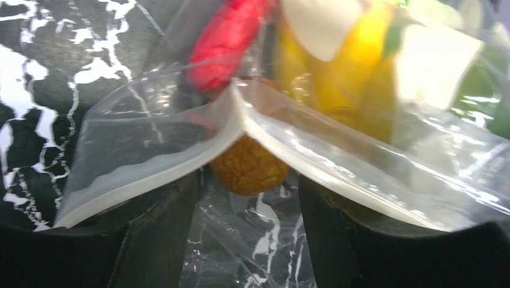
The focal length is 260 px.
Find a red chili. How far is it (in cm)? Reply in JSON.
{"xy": [229, 34], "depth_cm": 14.3}
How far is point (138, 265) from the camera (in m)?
0.075
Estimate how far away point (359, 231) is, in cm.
6.9
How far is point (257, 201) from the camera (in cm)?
19.3
